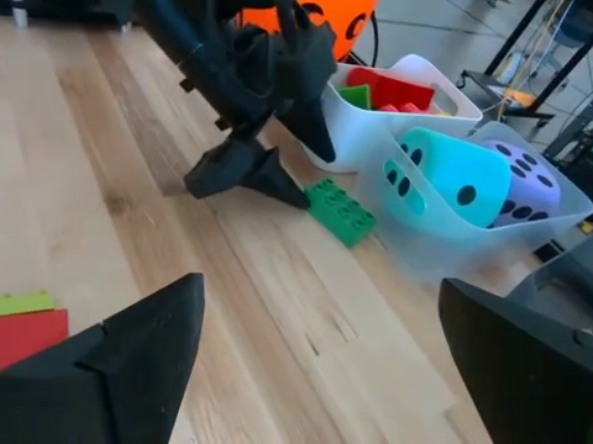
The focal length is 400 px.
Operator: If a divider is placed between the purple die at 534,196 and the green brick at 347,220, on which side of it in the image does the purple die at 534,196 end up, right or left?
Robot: right
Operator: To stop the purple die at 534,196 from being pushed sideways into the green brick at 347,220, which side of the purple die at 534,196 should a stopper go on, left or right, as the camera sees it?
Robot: left
